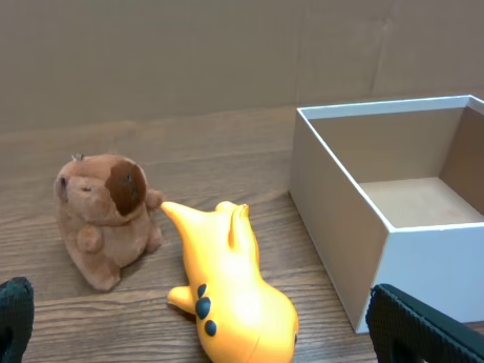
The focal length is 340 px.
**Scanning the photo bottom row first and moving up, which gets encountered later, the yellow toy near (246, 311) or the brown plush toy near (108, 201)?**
The brown plush toy

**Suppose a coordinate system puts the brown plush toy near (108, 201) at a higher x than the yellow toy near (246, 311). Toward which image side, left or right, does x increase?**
Left

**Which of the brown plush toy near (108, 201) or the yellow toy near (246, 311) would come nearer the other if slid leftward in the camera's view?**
The yellow toy

